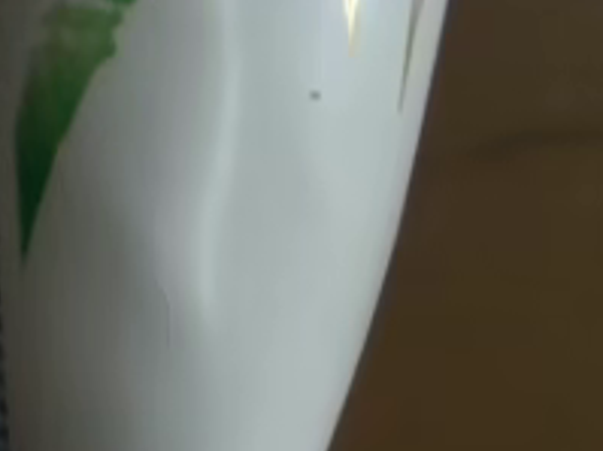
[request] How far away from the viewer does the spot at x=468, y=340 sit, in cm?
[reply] 24.4 centimeters.
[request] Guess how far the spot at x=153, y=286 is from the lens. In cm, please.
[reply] 6.2 centimeters.
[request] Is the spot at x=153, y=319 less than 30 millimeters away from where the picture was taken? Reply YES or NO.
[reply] NO.
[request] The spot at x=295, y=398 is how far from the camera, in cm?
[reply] 6.9 centimeters.
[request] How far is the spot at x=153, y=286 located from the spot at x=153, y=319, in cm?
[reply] 0.2 centimeters.
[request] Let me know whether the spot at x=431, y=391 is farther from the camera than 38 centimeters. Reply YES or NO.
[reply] NO.
